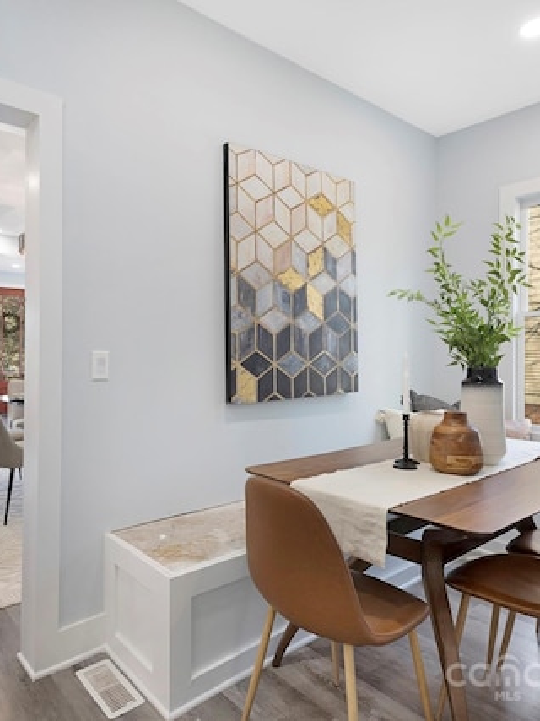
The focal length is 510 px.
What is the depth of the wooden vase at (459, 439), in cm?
176.9
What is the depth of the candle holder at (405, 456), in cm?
189.9
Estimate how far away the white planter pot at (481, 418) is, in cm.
192.3
